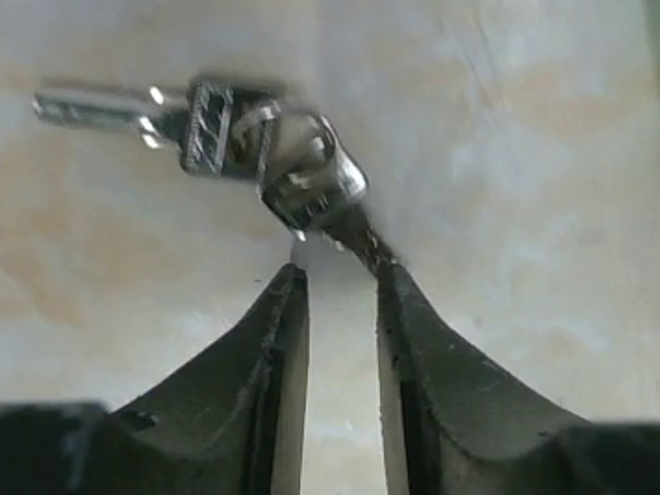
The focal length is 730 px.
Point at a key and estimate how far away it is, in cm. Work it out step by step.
Position in the image: (191, 123)
Endpoints: (33, 101), (274, 135)
Span in the image = sqrt((274 - 33)**2 + (135 - 101)**2) = 243 px
Physical span ~ 4.2 cm
Depth = focal length * physical span / span in the image = 730 * 4.2 / 243 = 12.6 cm
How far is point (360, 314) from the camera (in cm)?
15.9
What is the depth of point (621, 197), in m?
0.153
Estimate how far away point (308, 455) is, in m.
0.182
